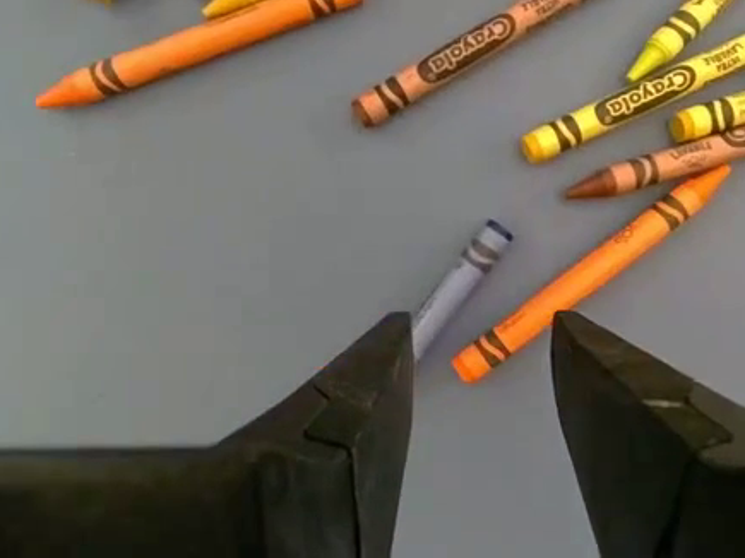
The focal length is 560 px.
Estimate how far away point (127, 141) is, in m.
0.153
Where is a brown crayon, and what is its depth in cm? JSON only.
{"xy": [494, 36], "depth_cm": 14.7}
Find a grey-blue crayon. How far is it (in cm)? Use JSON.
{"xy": [459, 276], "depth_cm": 15.1}
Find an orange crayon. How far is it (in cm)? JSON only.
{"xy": [588, 276], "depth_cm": 14.8}
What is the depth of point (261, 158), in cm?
15.3
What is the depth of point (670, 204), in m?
0.149
